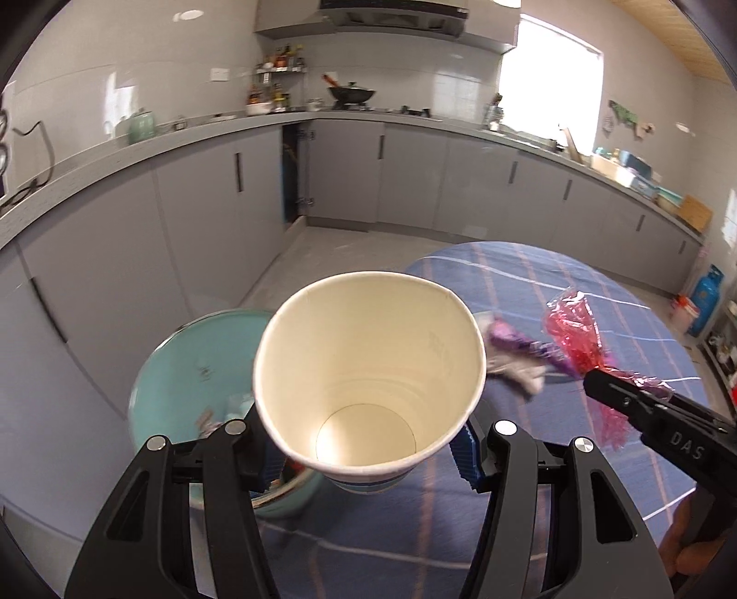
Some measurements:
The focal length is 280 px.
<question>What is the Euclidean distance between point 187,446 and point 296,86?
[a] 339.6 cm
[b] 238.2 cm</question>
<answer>[b] 238.2 cm</answer>
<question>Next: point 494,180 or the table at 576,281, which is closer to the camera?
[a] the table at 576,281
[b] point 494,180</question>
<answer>[a] the table at 576,281</answer>
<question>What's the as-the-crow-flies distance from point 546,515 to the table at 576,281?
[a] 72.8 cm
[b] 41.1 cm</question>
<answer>[b] 41.1 cm</answer>
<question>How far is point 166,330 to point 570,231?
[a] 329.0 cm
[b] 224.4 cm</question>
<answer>[b] 224.4 cm</answer>
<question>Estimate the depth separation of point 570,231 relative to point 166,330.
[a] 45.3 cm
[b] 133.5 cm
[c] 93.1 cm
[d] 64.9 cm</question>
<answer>[c] 93.1 cm</answer>
